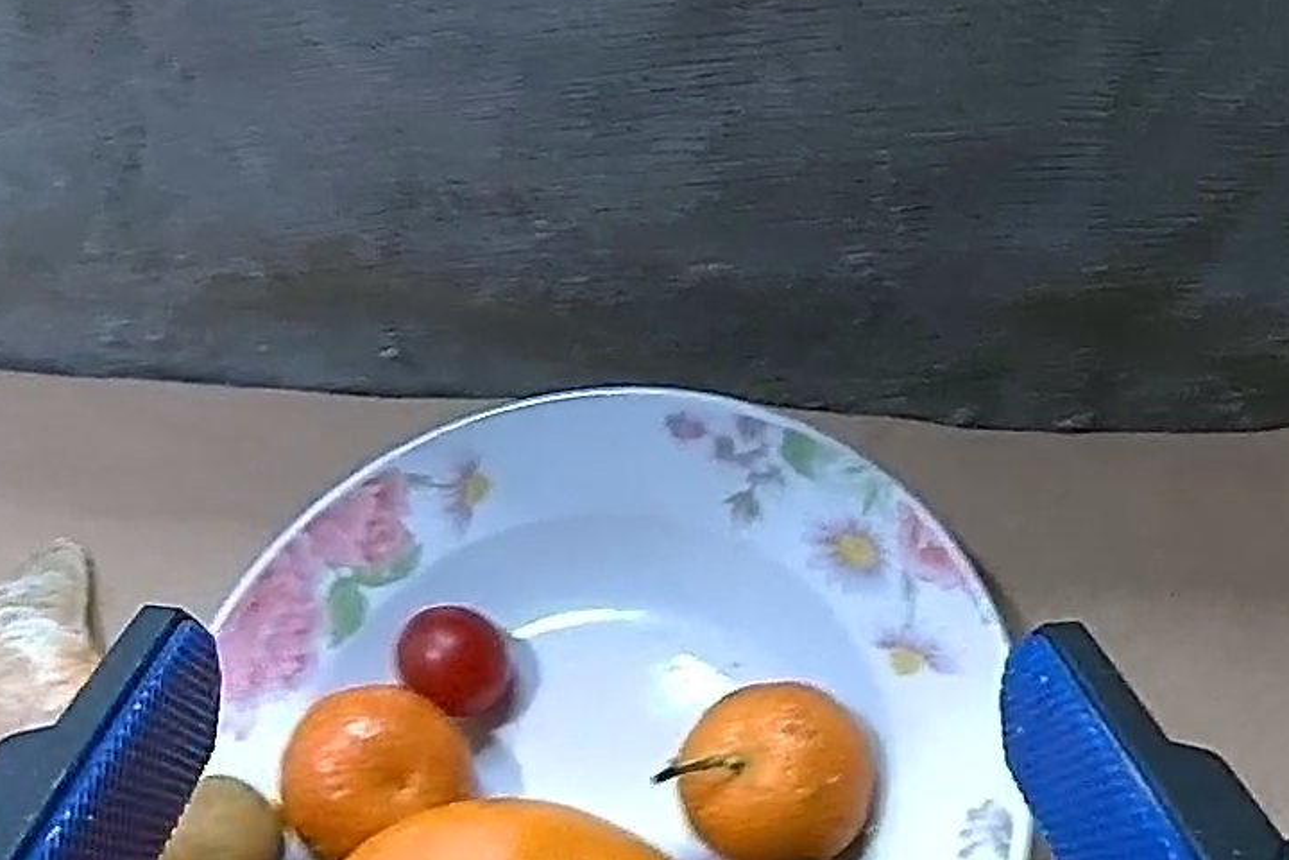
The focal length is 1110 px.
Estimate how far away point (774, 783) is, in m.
0.176
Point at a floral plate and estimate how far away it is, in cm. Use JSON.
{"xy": [657, 545], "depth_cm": 23.6}
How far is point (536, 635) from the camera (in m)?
0.238
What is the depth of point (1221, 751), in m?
0.184
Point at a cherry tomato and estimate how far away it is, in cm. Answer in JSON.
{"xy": [448, 651], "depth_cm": 22.3}
